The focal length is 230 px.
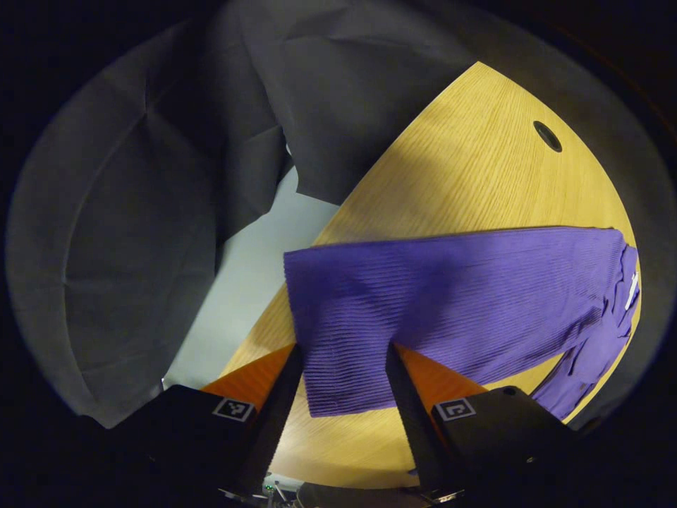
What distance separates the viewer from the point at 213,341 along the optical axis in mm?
908

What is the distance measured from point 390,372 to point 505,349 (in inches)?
3.93

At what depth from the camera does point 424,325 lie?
0.13 m

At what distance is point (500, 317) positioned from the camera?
0.427ft

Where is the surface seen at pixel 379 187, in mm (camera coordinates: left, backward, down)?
(-26, -136, -48)

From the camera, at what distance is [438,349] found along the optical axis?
12.9 centimetres

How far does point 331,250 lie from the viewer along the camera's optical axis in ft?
0.44

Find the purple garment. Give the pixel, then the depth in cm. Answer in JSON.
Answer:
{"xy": [454, 295], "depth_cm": 13.3}

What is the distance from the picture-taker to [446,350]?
129mm

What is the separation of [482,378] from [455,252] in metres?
0.12

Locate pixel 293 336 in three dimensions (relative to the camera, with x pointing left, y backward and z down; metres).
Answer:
(0.029, -0.131, 0.059)

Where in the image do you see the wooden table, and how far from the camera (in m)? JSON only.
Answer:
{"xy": [468, 176], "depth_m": 0.135}

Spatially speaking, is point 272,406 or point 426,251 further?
point 426,251

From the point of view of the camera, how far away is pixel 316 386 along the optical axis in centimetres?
12.4

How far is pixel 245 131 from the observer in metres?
0.50

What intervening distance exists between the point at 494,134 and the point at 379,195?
0.14 meters

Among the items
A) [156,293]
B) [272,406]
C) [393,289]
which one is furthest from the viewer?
[156,293]

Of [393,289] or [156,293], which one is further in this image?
[156,293]

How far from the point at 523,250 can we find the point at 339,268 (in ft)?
0.48
